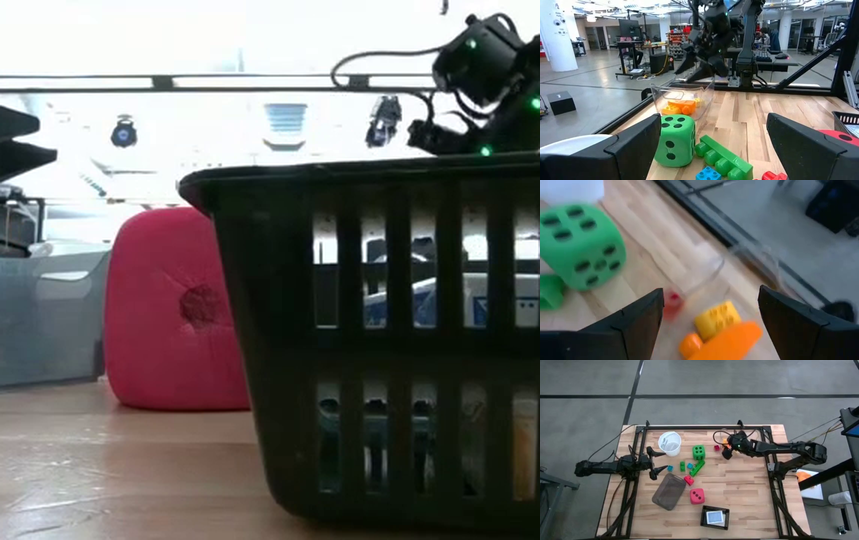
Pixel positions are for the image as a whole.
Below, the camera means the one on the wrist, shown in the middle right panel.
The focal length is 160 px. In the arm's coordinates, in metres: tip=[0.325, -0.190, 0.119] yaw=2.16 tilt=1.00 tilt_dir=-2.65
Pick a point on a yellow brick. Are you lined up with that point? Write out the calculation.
Yellow brick: pixel (717, 318)
Going straight down, the gripper lands at: (694, 335)
Offset right in the picture ≈ 0.029 m
Offset up in the picture ≈ 0.022 m
Picture right, in the arm's axes = (cos(yaw), sin(yaw)) = (cos(2.16), sin(2.16)) = (-0.556, 0.831)
Picture up, in the arm's axes = (-sin(yaw), cos(yaw)) = (-0.831, -0.556)
Move = offset right × picture right + offset up × picture up = 0.029 × (-0.556, 0.831) + 0.022 × (-0.831, -0.556) = (-0.034, 0.012) m
New position = tip + move = (0.325, -0.190) + (-0.034, 0.012) = (0.291, -0.178) m
Distance to move = √((-0.034)² + 0.012²) = 0.036 m
Lined up (within 0.02 m)? 0.036 ≥ 0.02, so no
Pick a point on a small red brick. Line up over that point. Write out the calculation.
Small red brick: pixel (672, 302)
Going straight down, the gripper lands at: (694, 335)
Offset right in the picture ≈ -0.030 m
Offset up in the picture ≈ 0.047 m
Picture right, in the arm's axes = (cos(yaw), sin(yaw)) = (cos(2.16), sin(2.16)) = (-0.556, 0.831)
Picture up, in the arm's axes = (-sin(yaw), cos(yaw)) = (-0.831, -0.556)
Move = offset right × picture right + offset up × picture up = -0.030 × (-0.556, 0.831) + 0.047 × (-0.831, -0.556) = (-0.022, -0.051) m
New position = tip + move = (0.325, -0.190) + (-0.022, -0.051) = (0.303, -0.241) m
Distance to move = √((-0.022)² + (-0.051)²) = 0.056 m
Lined up before moving (within 0.02 m)? 0.056 ≥ 0.02, so no
